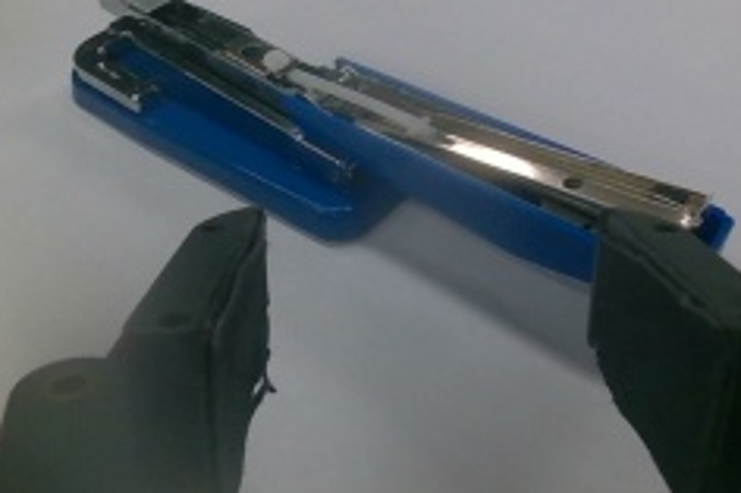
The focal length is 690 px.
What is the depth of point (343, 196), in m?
0.188
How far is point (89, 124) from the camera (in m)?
0.235
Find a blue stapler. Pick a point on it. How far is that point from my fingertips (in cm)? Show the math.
Where the fingertips would meet: at (423, 255), depth: about 11.2 cm
Blue stapler: at (328, 142), depth: about 18.7 cm
Ahead = object depth - fingertip depth = 18.7 - 11.2 = 7.5 cm
Right of the fingertips: about -2.0 cm
Down from the fingertips: about -2.6 cm
Distance = sqrt(ahead^2 + right^2 + down^2) = sqrt(7.5^2 + (-2.0)^2 + (-2.6)^2) = 8.2 cm
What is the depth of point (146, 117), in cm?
22.0
